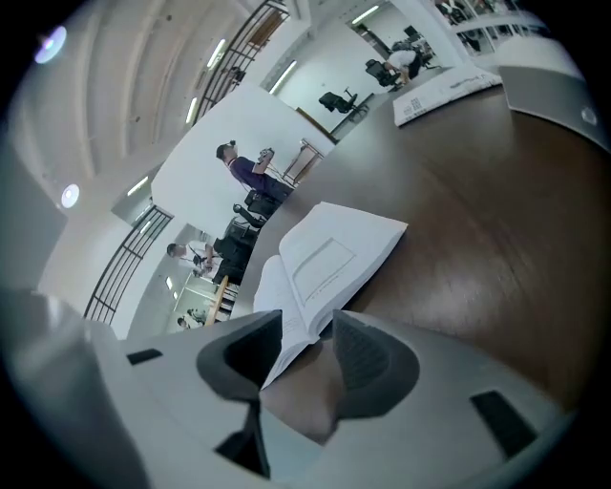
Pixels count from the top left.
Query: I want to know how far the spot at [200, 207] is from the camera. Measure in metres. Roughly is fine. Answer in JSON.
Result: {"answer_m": 3.2}
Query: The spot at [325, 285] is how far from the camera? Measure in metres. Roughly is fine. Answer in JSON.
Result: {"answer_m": 0.2}
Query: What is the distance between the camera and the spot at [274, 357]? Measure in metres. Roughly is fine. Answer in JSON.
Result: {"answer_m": 0.1}
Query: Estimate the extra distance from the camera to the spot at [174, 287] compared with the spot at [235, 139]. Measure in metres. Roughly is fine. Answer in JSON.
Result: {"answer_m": 1.6}
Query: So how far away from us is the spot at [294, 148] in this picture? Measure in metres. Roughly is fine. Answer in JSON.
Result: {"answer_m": 2.2}
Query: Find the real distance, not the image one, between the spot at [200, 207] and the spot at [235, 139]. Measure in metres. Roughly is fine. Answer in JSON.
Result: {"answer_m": 2.0}
